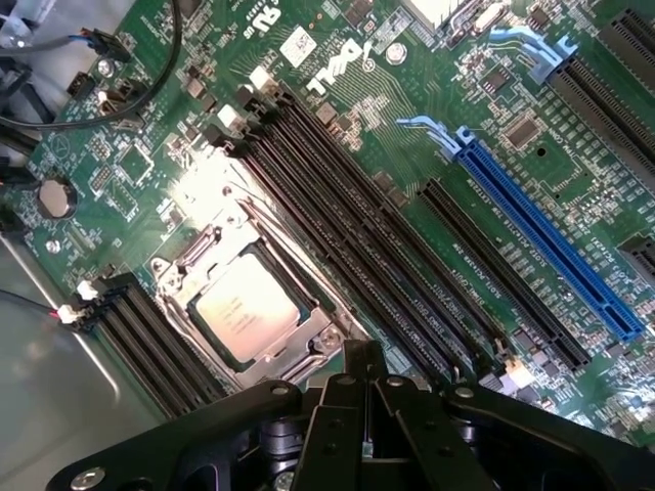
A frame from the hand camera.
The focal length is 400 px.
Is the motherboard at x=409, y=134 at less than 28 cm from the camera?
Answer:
yep
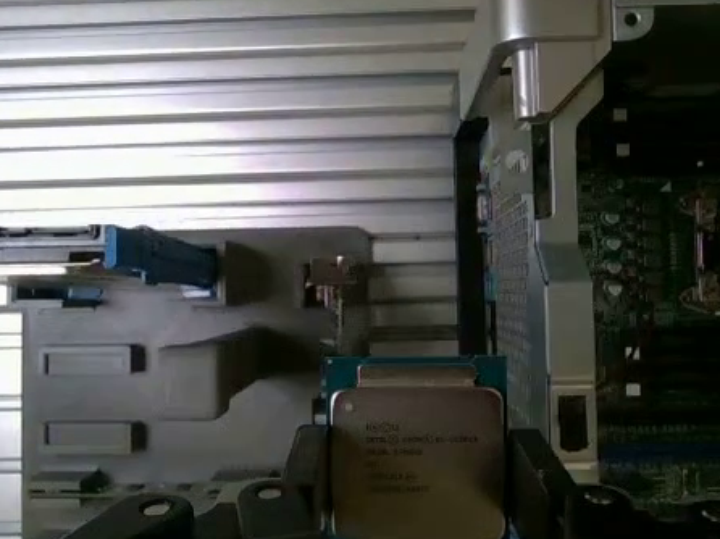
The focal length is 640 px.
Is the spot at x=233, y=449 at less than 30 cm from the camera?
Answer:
nope
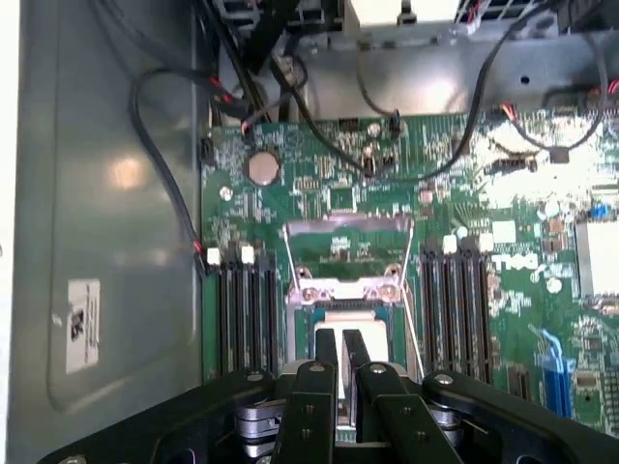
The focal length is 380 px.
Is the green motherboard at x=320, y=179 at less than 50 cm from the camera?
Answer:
yep
